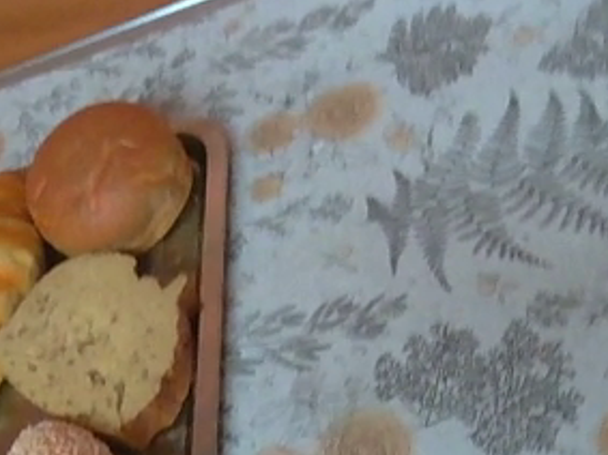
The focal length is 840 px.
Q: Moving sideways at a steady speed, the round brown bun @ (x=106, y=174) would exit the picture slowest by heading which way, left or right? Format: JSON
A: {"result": "right"}
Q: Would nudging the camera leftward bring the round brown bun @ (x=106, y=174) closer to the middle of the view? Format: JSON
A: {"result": "yes"}
